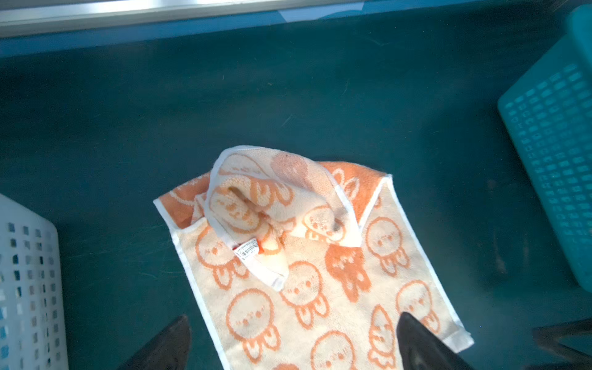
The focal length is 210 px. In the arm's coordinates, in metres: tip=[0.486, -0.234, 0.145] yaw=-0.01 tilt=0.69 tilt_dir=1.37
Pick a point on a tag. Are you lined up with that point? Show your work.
Tag: at (247, 250)
Where the gripper would land, going straight down: (272, 273)
Error right in the picture: about -0.025 m
Error up in the picture: about 0.022 m
Picture right, in the arm's axes = (cos(yaw), sin(yaw)) = (cos(-0.01), sin(-0.01)) = (1.000, -0.010)
Picture up, in the arm's axes = (-sin(yaw), cos(yaw)) = (0.010, 1.000)
Move = error right * picture right + error up * picture up = -0.025 * (1.000, -0.010) + 0.022 * (0.010, 1.000) = (-0.025, 0.022) m
Goal = tip + move = (0.486, -0.234) + (-0.025, 0.022) = (0.461, -0.212) m
Length of the move = sqrt((-0.025)^2 + 0.022^2) = 0.033 m
Lined up (within 0.02 m)? 0.033 >= 0.02, so no
